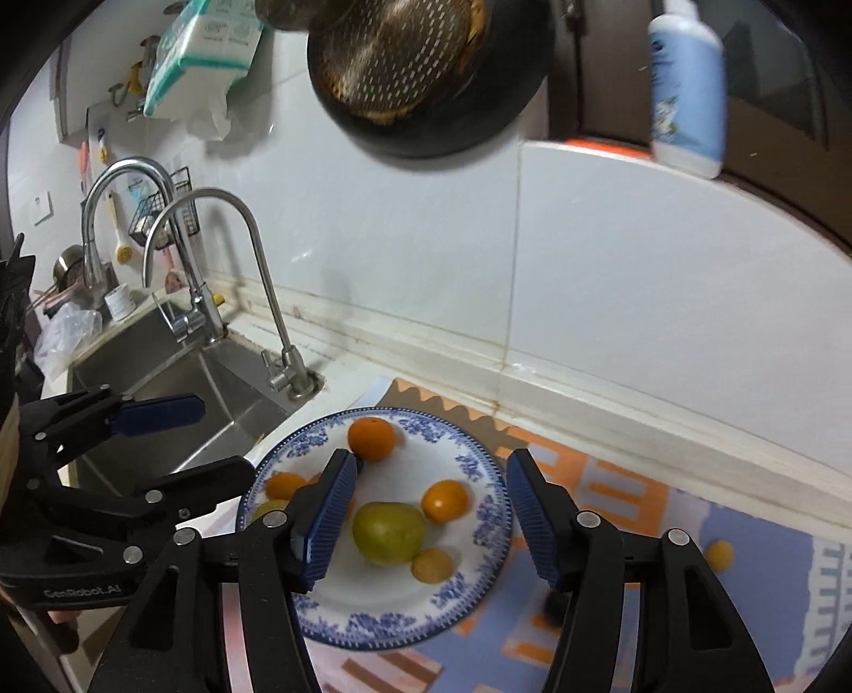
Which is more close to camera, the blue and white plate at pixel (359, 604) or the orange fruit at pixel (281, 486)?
The blue and white plate
